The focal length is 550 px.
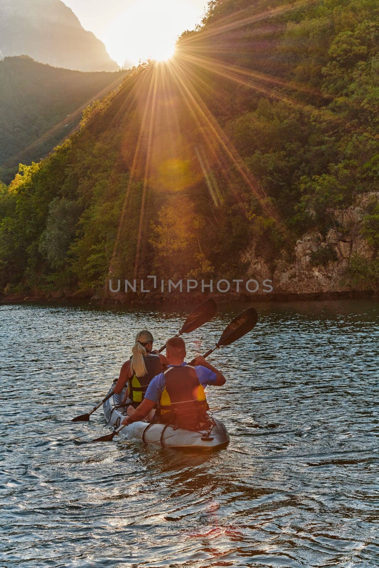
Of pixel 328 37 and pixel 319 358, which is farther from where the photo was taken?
pixel 328 37

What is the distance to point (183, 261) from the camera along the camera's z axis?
50.9 m

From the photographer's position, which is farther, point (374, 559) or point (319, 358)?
point (319, 358)

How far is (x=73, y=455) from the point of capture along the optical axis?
950cm

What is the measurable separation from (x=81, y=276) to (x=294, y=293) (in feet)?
89.0

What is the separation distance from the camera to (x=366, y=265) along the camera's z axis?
138 feet

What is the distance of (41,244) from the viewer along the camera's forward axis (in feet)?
236

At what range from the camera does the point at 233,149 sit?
5191cm

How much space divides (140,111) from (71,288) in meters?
23.5

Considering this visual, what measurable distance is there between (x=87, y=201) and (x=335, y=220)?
114 ft

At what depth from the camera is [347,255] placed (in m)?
43.7

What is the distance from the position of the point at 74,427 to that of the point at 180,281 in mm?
39658

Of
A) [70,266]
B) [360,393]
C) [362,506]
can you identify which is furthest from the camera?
[70,266]

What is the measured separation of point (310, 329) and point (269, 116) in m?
33.0

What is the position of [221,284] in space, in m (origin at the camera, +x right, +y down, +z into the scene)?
(2.88, 0.05, 48.94)

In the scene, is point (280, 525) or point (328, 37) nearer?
point (280, 525)

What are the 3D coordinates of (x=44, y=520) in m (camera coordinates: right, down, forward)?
(-1.79, 2.94, 6.80)

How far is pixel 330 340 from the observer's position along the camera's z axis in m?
21.4

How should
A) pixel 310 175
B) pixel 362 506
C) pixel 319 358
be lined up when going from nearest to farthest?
pixel 362 506 → pixel 319 358 → pixel 310 175

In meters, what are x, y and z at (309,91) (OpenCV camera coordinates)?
(11.77, -18.80, 53.66)

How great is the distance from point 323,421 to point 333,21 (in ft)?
179

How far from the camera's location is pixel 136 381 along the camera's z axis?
35.1 feet

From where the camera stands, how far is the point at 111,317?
1495 inches
